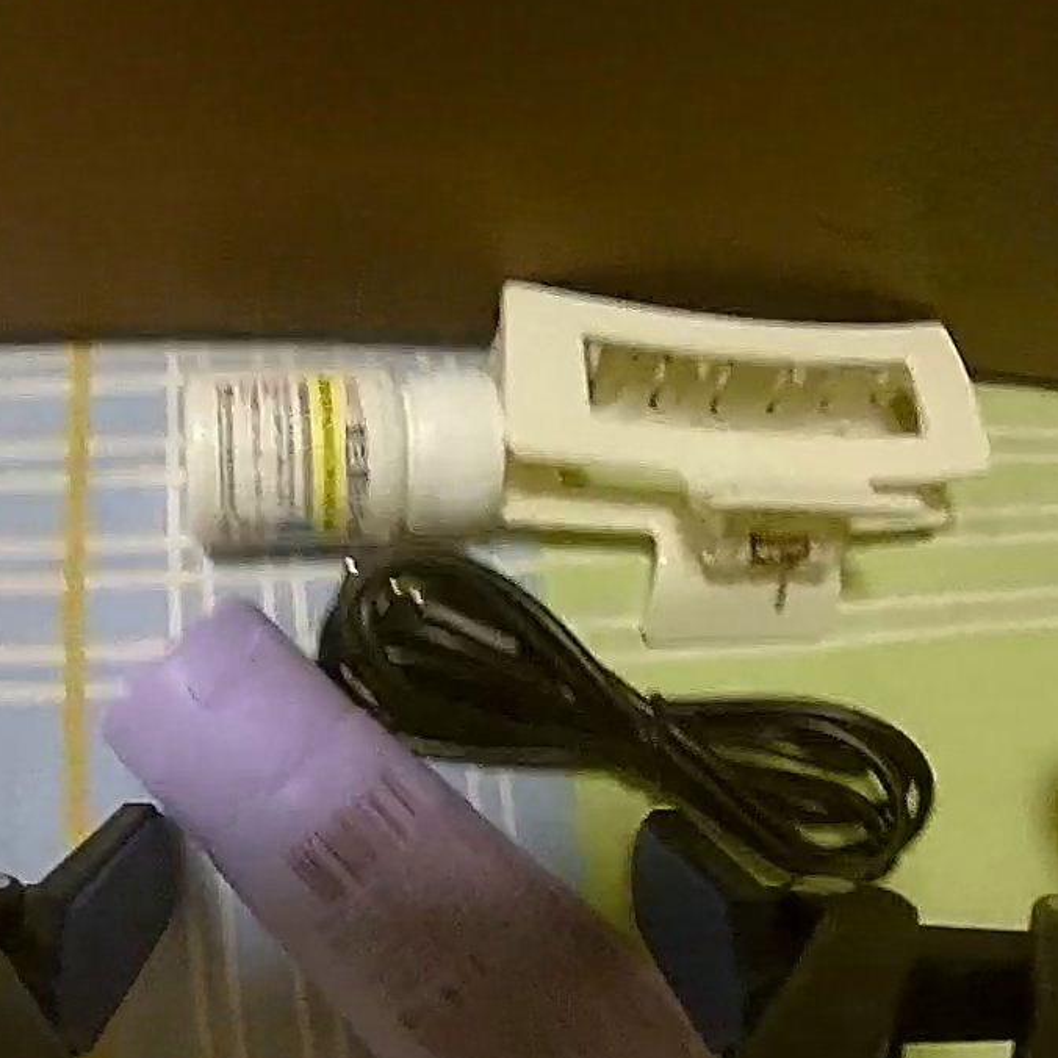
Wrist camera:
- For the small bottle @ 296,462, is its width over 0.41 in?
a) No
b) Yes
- b) Yes
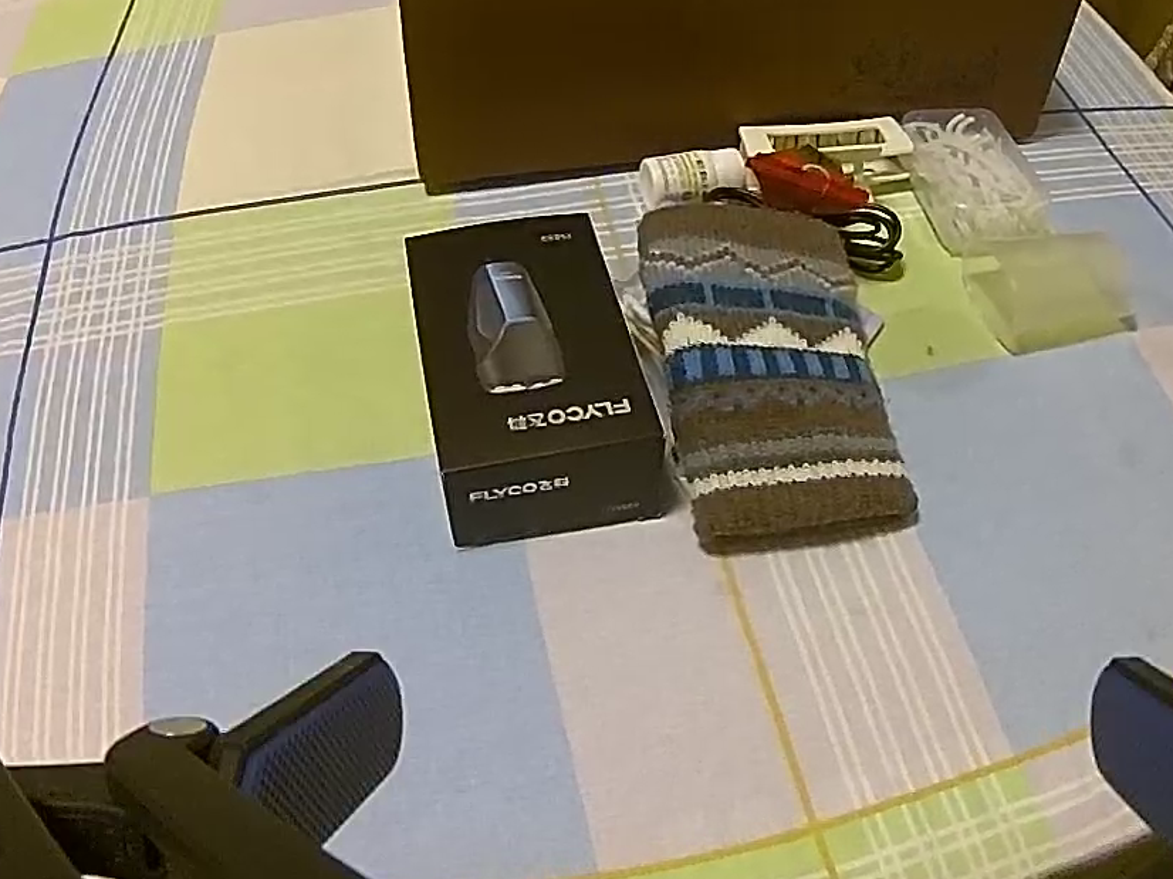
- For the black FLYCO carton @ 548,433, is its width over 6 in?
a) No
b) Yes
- a) No
